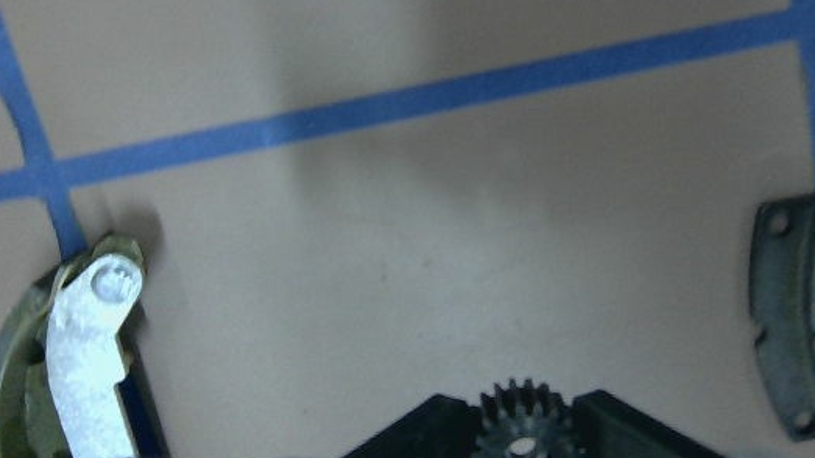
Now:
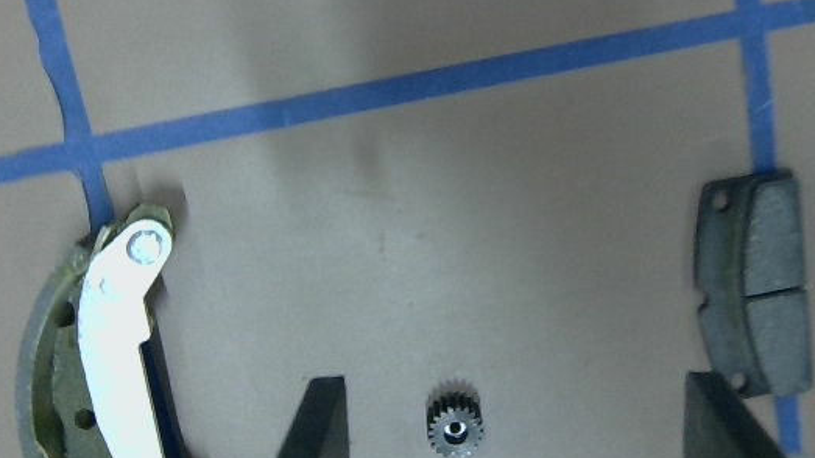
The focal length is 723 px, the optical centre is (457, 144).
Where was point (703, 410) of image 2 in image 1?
on the gripper
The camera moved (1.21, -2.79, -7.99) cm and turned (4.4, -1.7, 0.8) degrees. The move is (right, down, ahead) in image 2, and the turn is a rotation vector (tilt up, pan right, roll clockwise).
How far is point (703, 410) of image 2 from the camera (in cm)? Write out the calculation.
In image 1: it moves with the camera, so can't triangulate
Depth ~ 13.7 cm
